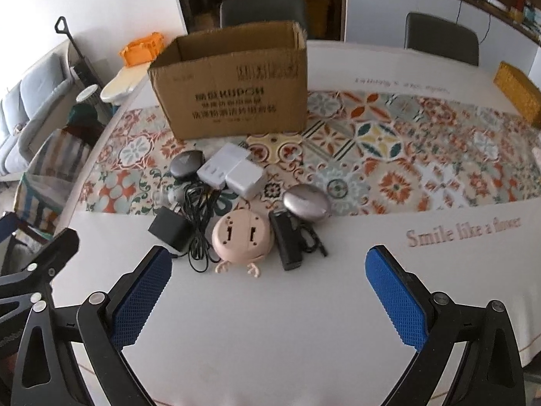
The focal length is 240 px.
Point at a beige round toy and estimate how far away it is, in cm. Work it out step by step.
Position in the image: (241, 236)
Opposite edges: (212, 238), (272, 245)
Apparent size = √((272 - 212)² + (245 - 238)²) = 60 px
True size ≈ 6.8 cm
Depth = focal length · true size / apparent size = 240 · 6.8 / 60 = 27.2 cm
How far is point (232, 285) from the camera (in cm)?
25.8
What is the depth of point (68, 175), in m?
0.436
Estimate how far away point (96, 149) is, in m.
0.434
